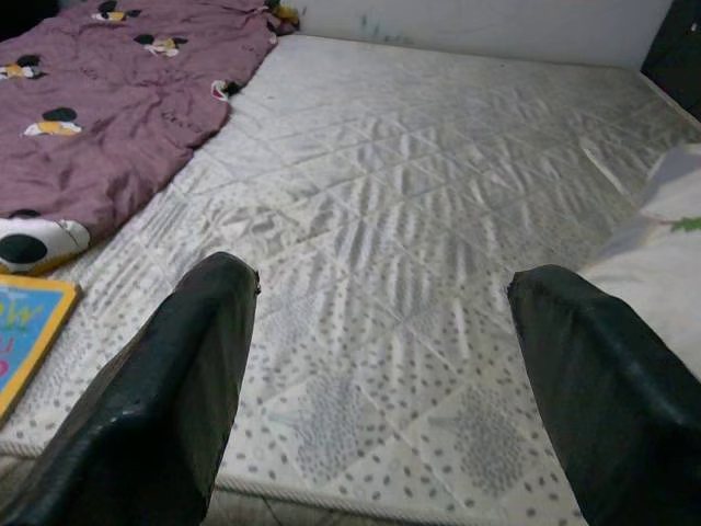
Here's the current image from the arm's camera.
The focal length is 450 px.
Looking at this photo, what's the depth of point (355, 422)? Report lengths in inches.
17.1 inches or so.
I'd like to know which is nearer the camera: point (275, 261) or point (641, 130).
Closer: point (275, 261)
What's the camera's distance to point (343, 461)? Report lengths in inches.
I'd say 16.0 inches.
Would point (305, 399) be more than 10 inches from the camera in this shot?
Yes
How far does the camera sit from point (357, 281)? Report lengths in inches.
The depth is 22.9 inches.
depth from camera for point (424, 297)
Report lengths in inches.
Estimated at 22.4 inches.
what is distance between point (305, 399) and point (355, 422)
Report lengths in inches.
roughly 2.2 inches
